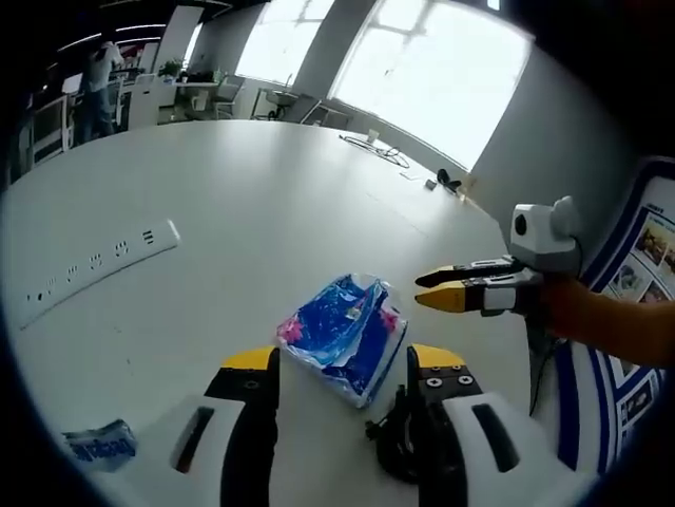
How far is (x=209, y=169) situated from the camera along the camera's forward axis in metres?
0.360

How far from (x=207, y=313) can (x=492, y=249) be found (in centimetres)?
86.4

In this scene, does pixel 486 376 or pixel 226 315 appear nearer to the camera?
pixel 226 315

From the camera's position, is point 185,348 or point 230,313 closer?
point 185,348

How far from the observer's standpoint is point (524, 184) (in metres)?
1.369

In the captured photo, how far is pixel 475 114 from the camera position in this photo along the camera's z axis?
1.469 m

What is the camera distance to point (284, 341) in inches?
6.92

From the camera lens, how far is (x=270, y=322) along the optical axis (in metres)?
0.203

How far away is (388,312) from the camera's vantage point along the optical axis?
25.3cm

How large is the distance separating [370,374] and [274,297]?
12.7 centimetres

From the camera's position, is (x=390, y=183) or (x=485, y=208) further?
(x=485, y=208)

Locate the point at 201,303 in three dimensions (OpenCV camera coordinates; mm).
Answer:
(-140, 52, 182)

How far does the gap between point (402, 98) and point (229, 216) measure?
7.288ft

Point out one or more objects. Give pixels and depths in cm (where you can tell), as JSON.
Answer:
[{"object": "white table", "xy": [243, 201], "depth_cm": 32.9}, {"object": "small blue packet", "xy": [100, 446]}, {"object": "poster board", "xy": [656, 243]}, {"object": "white power strip", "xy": [95, 269]}, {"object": "blue tissue pack", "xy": [343, 338], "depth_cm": 19.5}]

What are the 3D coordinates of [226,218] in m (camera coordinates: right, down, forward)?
(-0.169, -0.047, 0.284)

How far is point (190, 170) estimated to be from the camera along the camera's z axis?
33.5cm

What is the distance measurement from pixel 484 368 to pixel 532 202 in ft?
6.240

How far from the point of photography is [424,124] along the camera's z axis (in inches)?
70.34
